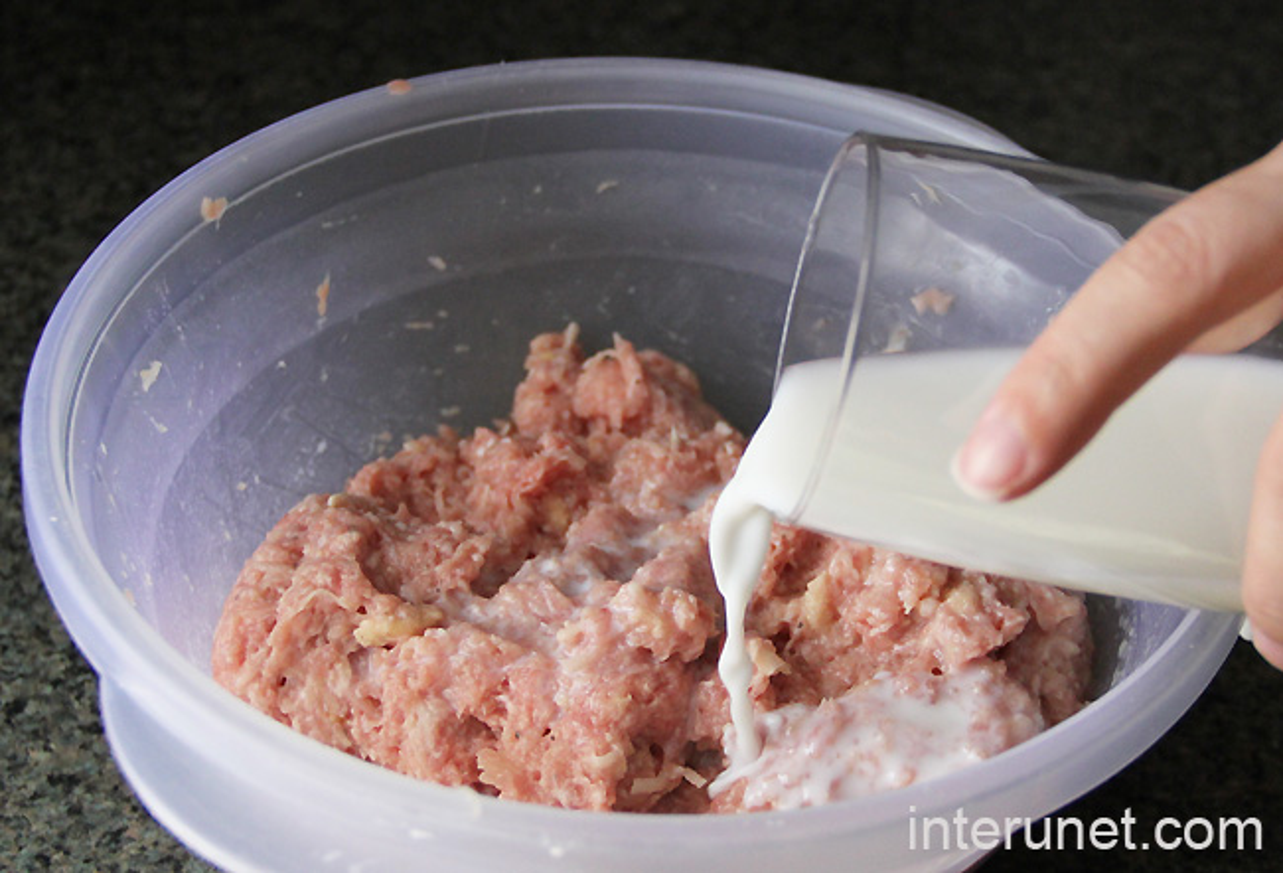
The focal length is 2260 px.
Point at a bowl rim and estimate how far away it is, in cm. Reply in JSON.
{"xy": [385, 789], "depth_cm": 38.0}
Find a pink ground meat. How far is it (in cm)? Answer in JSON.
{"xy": [599, 605], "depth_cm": 46.5}
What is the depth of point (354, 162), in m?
0.518
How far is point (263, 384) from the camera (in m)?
0.520
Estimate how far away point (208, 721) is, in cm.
39.0
